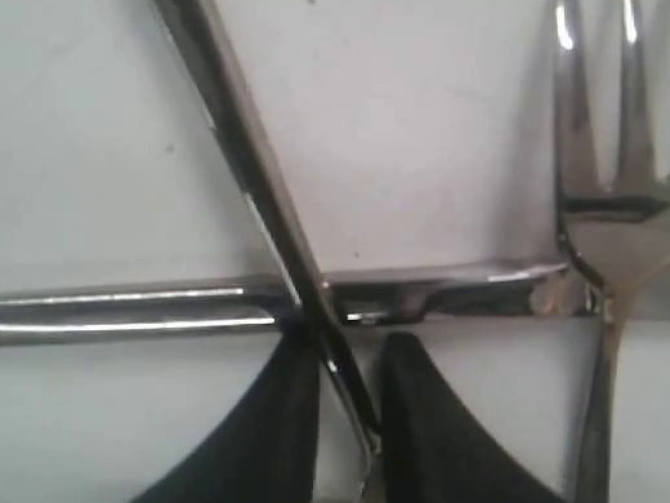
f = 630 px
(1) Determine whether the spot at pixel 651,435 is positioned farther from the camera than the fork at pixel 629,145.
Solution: yep
